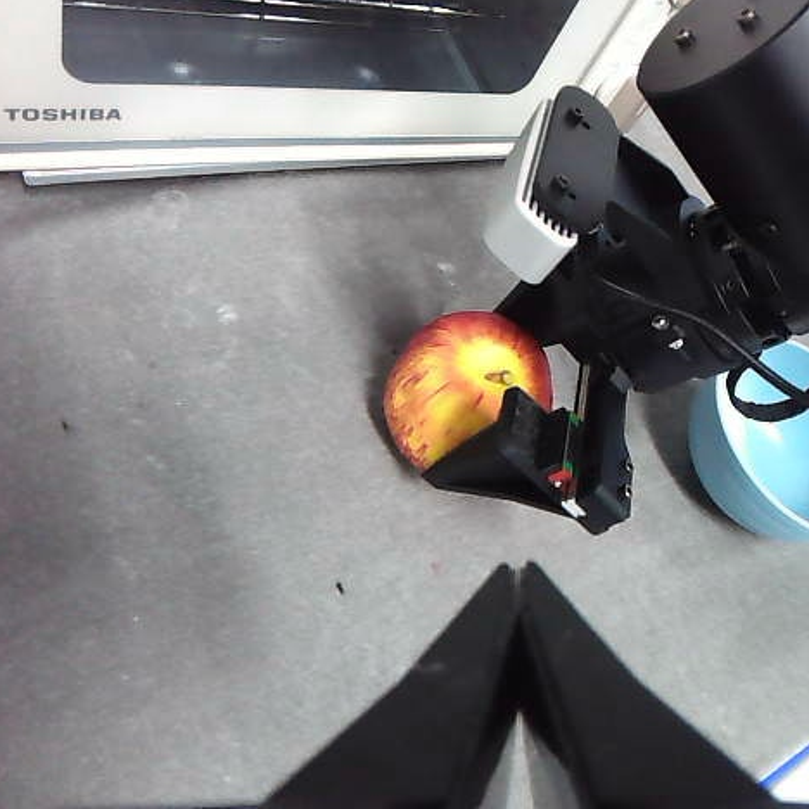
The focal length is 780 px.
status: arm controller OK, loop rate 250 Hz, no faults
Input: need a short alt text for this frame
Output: A black robot gripper closes around a red and yellow apple near a Toshiba appliance.
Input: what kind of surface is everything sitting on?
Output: It's a flat grey surface with a few small specks and marks on it.
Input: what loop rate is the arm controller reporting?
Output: 250 Hz
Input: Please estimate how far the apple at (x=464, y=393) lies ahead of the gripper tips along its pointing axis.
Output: Roughly 0.203 meters.
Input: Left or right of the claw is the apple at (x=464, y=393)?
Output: Left.
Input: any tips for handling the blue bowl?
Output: Grip it gently by the rim and keep it level so it doesn't tip.
